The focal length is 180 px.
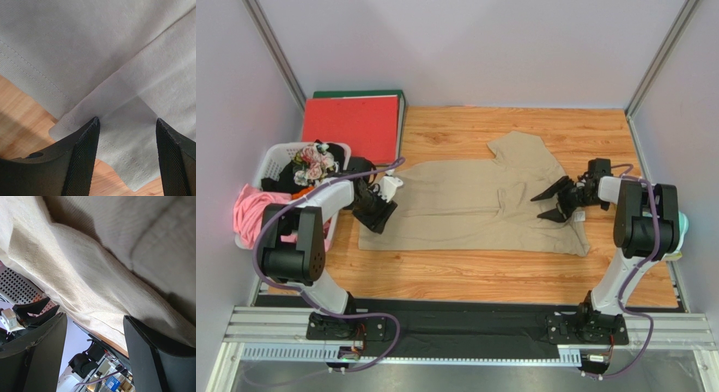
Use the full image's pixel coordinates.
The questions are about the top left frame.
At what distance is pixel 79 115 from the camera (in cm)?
15.1

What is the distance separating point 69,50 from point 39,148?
104 millimetres

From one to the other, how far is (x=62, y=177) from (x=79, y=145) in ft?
0.083

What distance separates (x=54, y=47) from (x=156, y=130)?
98 mm

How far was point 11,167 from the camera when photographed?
0.045 metres

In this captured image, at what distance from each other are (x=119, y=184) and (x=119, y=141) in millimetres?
73

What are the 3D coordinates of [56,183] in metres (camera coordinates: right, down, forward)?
(-0.014, 0.029, 0.064)

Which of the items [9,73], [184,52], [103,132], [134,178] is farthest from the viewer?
[134,178]

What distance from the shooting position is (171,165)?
8.9cm

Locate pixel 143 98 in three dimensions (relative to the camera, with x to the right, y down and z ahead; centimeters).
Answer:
(3.6, 0.0, 13.8)

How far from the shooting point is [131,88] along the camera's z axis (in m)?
0.134

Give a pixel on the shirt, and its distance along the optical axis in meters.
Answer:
(131,136), 0.161 meters

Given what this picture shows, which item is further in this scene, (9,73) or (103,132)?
(103,132)

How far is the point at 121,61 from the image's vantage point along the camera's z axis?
126mm

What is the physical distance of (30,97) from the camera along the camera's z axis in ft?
0.489

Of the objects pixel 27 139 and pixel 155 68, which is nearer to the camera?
pixel 155 68

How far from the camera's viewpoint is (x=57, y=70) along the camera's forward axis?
135 millimetres

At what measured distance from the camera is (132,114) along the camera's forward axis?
0.148 meters
